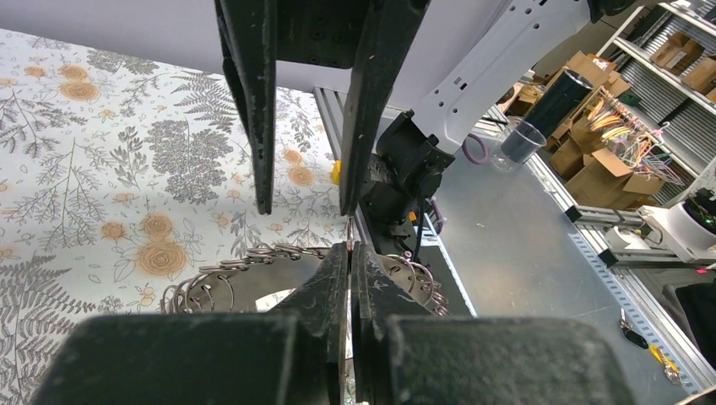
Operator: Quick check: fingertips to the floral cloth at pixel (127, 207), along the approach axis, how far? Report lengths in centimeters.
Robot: 16.4
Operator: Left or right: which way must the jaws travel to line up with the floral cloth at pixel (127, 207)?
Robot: left
